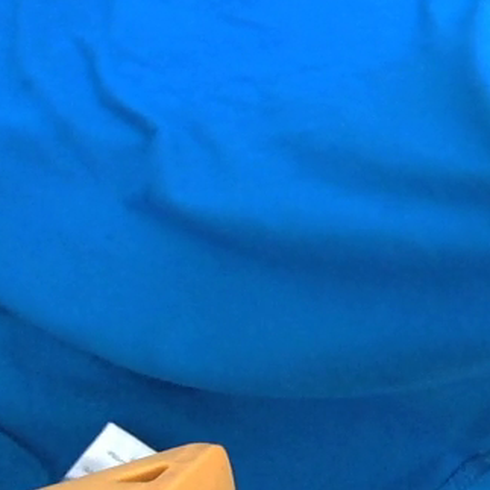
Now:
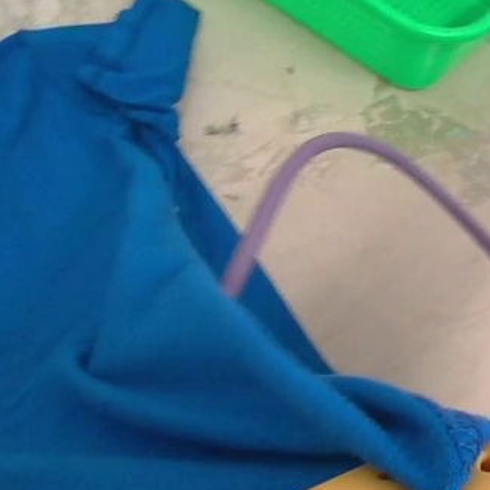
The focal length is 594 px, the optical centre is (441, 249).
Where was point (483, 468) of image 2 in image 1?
on the gripper
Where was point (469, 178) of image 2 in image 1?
out of view
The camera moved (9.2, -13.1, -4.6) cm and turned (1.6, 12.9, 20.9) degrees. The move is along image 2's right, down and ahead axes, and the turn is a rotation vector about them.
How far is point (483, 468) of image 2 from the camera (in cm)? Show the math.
In image 1: it moves with the camera, so can't triangulate
Estimated depth ≈ 8.2 cm
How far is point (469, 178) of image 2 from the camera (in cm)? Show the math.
In image 1: out of view, so can't triangulate
Estimated depth ≈ 54.5 cm
